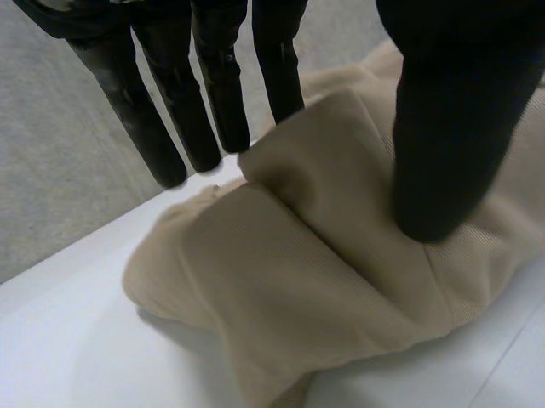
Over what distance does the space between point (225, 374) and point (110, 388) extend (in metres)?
0.098

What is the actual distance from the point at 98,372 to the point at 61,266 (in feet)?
0.784

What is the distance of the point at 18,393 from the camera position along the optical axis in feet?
0.936

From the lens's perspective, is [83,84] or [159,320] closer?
[159,320]

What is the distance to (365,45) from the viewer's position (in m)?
0.789

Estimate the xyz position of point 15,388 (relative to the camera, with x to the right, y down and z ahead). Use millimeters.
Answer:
(-226, 160, 291)

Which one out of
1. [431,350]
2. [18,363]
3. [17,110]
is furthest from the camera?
[17,110]

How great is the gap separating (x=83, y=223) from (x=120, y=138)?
147 millimetres

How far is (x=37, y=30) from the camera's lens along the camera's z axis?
0.462 meters

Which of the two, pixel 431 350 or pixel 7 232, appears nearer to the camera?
pixel 431 350

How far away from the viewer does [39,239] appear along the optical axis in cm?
49.4

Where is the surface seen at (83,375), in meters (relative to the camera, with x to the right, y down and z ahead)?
(-0.160, 0.143, 0.280)

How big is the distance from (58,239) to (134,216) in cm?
11.7

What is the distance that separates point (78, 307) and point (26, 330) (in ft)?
0.189

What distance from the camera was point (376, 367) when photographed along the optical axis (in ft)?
0.733

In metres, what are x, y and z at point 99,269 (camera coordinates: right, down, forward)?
(-0.221, 0.079, 0.421)

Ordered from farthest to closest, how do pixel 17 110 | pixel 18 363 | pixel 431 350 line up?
pixel 17 110 > pixel 18 363 > pixel 431 350

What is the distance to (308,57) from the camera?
0.709 metres

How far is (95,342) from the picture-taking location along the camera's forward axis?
0.308 meters

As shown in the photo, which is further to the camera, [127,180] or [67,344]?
[127,180]

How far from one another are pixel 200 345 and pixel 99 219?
0.358 m

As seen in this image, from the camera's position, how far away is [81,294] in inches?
15.06

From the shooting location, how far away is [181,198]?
527 mm
